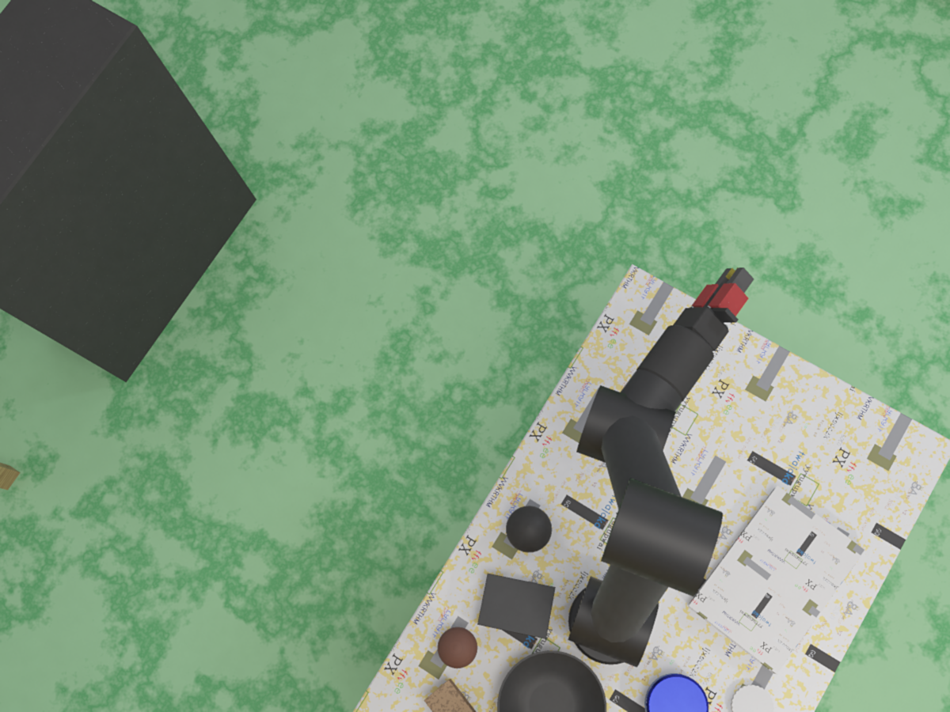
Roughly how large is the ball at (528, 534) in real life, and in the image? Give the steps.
True size: about 6.5 cm
Edge pixels: (528, 505), (528, 552)
Size in the image = 552 - 505 = 47 px
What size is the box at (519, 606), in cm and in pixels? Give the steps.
True size: about 9.8 cm
Edge pixels: (482, 599), (550, 613)
Size in the image = sqrt((550 - 482)^2 + (613 - 599)^2) = 69 px
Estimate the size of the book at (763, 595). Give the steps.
True size: about 21.6 cm
Edge pixels: (731, 640), (821, 518)
Size in the image = sqrt((821 - 731)^2 + (640 - 518)^2) = 152 px
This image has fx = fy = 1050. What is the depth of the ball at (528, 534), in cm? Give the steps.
Distance = focal length * true size / size in the image = 1050 * 6.5 / 47 = 145.2 cm
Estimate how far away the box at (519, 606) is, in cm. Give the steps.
Distance = focal length * true size / size in the image = 1050 * 9.8 / 69 = 149.1 cm
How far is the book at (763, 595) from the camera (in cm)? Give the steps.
Distance = focal length * true size / size in the image = 1050 * 21.6 / 152 = 149.2 cm
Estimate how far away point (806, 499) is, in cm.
151.7
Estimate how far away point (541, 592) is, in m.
1.483
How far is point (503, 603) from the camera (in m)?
1.483
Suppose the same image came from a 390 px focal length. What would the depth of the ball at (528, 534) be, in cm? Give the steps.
Distance = focal length * true size / size in the image = 390 * 6.5 / 47 = 53.9 cm
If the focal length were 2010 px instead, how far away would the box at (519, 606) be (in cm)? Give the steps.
Distance = focal length * true size / size in the image = 2010 * 9.8 / 69 = 285.5 cm
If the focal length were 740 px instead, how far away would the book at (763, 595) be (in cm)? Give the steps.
Distance = focal length * true size / size in the image = 740 * 21.6 / 152 = 105.2 cm
